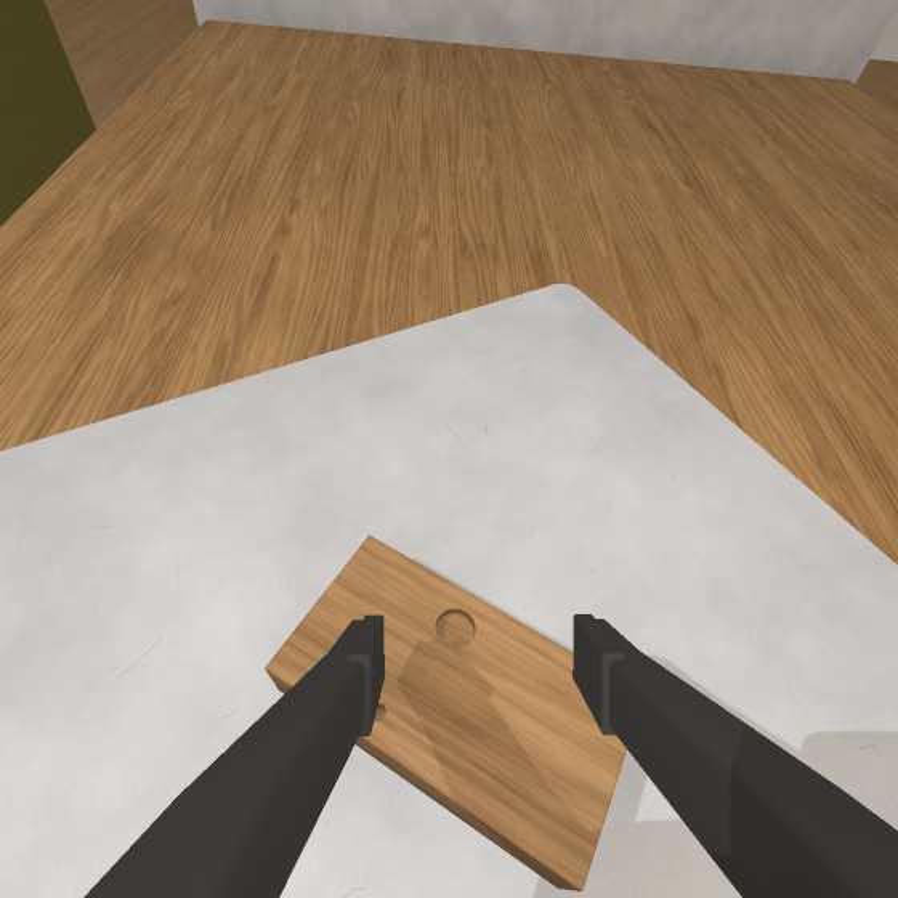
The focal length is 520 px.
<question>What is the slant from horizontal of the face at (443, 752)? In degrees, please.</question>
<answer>0</answer>
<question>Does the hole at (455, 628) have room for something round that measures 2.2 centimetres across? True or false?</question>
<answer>False</answer>
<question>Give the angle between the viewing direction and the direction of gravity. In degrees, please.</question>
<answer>39</answer>
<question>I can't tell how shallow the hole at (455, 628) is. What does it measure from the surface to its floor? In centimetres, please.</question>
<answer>0.5</answer>
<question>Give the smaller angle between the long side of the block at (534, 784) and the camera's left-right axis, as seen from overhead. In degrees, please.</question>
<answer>30</answer>
